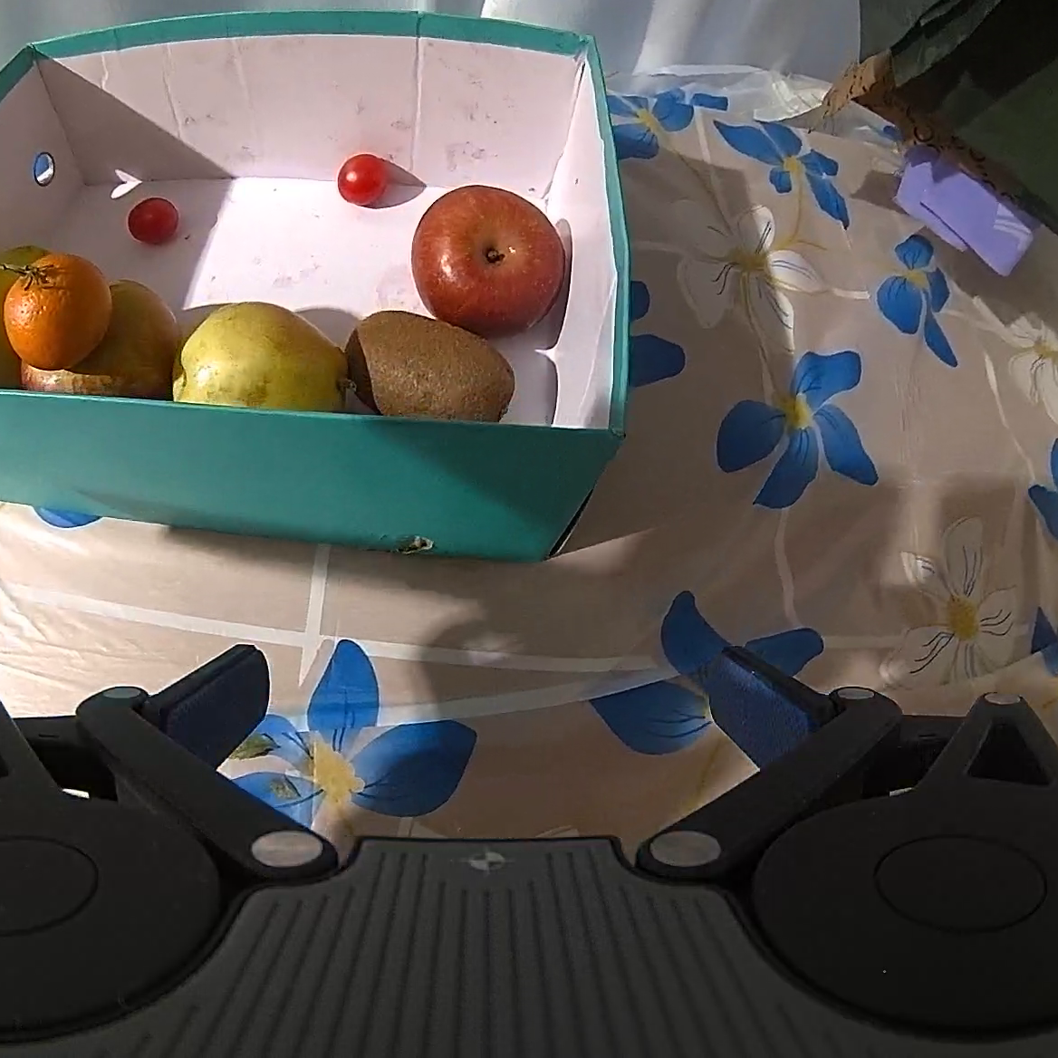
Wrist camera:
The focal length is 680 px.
(1) Estimate depth: the brown kiwi seen at <409, 364>.
Solution: Approximately 0.253 m.
(2) Can you tell me which is farther away, the teal box seen at <238, 120> or the orange seen at <57, 307>?
Solution: the teal box
(3) Would the red apple seen at <489, 258> make it through a 0.04 m-wide passage? True or false?
Solution: False
